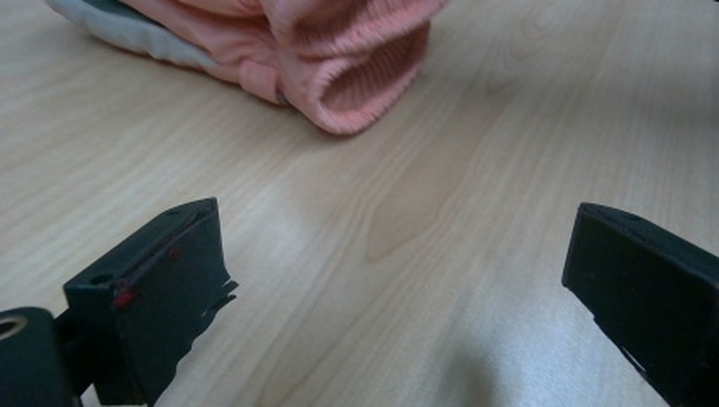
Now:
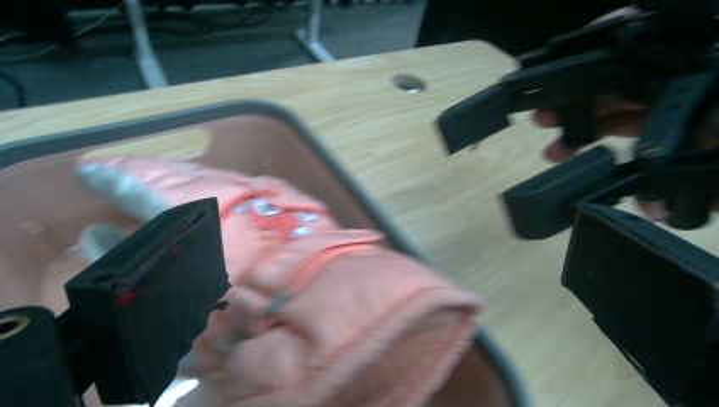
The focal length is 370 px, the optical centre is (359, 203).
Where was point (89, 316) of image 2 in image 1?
on the gripper
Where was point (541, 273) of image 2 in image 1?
[241, 134]
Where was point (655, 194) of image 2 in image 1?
out of view
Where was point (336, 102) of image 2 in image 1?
out of view
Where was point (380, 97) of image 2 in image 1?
out of view
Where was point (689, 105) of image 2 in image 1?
out of view
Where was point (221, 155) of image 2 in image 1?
out of view
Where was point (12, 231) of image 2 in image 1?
out of view
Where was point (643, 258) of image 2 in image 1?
on the gripper
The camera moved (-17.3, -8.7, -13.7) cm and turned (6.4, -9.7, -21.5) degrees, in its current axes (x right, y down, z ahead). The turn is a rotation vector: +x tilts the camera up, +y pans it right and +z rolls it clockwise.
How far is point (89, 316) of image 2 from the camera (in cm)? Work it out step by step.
Match in image 1: it moves with the camera, so can't triangulate
Depth by eye ≈ 5.6 cm
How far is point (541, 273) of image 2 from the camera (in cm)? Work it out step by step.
Match in image 1: (241, 134)
Lens distortion: small
Corrected for the turn = (241, 134) rotated by (-6.4, 9.7, 21.5) degrees = (331, 152)
Disparity in x = 331 − 541 = -210 px
Pixels from centre = 331 − 359 = -28 px
Depth = (focal length × move right − pixels from centre × move ahead) ÷ disparity = (370 × (-17.3) − (-28) × (-13.7)) ÷ (-210) = (-6401 − 383.6) ÷ (-210) = -6784.6 ÷ (-210) = 32.3 cm
